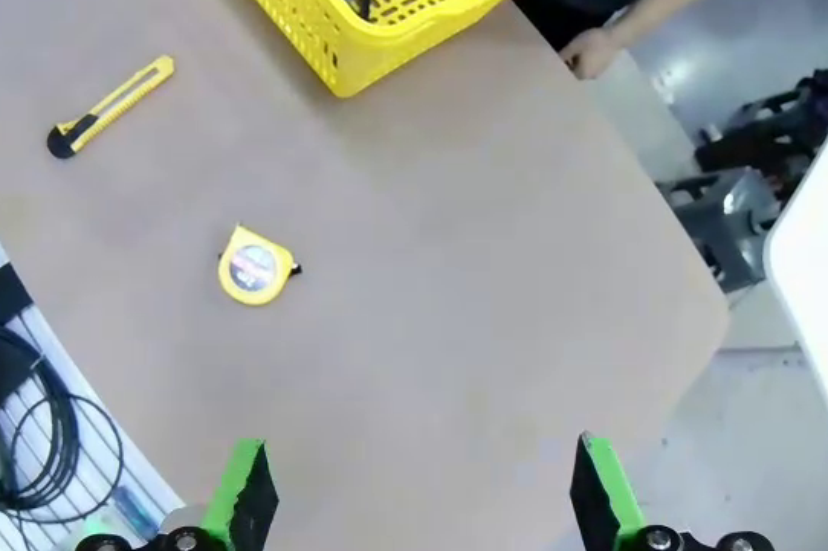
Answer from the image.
Is the tape measure located at 255,267's width under 8 centimeters?
Yes
From the camera, how far is the tape measure located at 255,267?
Close to 45.7 centimeters.
